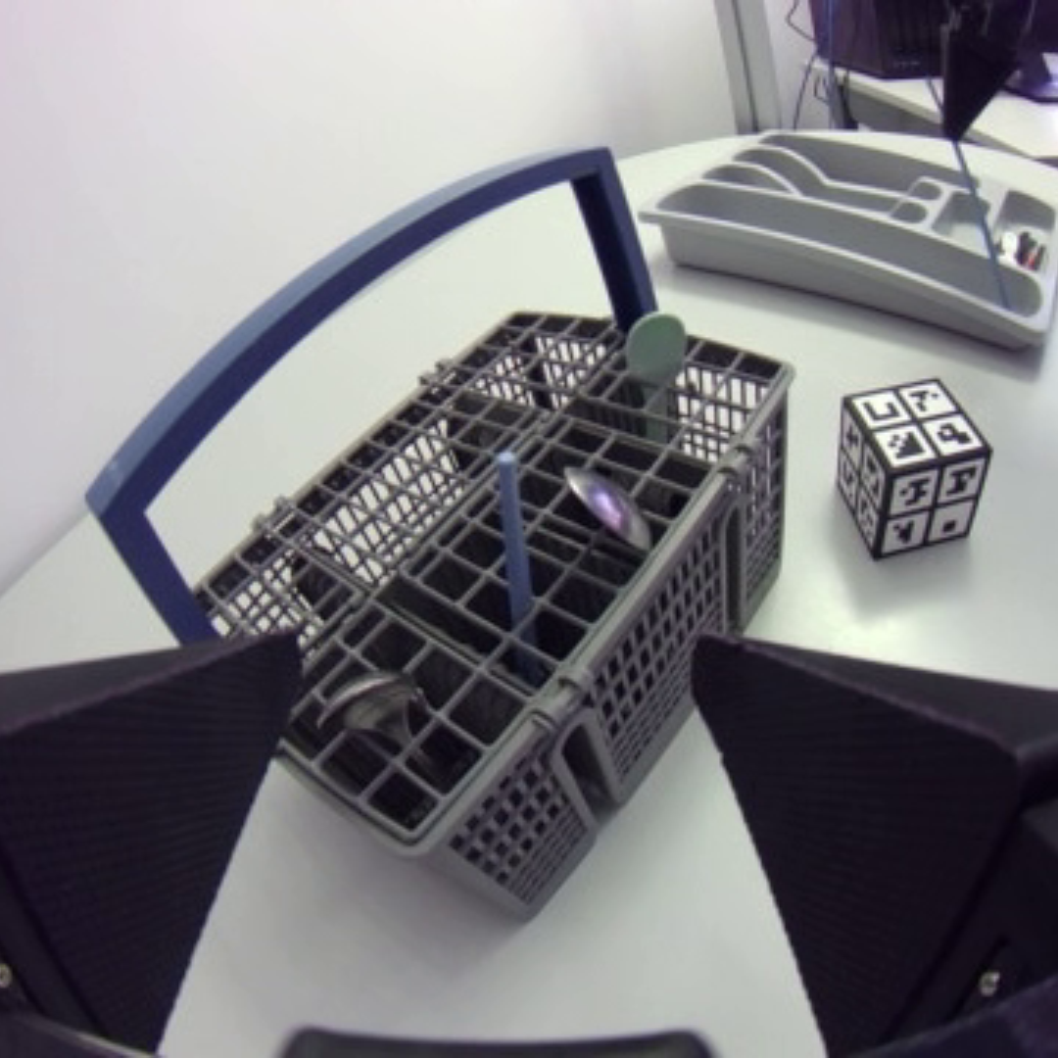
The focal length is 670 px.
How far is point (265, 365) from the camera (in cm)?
15.4
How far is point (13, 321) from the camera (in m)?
0.465
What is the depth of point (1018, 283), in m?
0.381
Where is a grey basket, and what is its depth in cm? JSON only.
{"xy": [527, 730], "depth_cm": 16.1}
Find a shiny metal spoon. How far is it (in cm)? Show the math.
Location: (603, 498)
Edge pixels: (574, 468), (649, 543)
Size in the image = √((649 - 574)² + (543 - 468)²) = 106 px
Actual size ≈ 3.0 cm
Distance from the camera = focal length · actual size / size in the image = 670 · 3.0 / 106 = 19.0 cm
